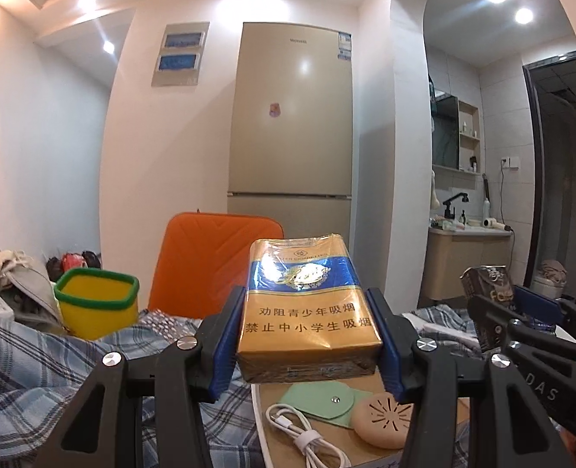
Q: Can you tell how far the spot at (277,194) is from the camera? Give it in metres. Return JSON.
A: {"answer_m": 1.067}
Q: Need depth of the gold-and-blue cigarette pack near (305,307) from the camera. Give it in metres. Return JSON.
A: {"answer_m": 0.096}
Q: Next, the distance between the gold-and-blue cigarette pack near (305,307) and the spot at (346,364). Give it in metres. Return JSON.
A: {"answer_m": 0.026}
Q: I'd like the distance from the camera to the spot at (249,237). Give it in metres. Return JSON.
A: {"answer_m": 0.653}
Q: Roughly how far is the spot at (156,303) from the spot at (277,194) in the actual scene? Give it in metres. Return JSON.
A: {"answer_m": 0.632}
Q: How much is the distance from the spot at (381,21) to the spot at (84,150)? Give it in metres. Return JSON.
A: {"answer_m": 3.266}
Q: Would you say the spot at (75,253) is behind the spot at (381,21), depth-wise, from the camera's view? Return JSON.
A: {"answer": true}
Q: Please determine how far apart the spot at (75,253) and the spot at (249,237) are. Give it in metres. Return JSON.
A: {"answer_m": 2.937}
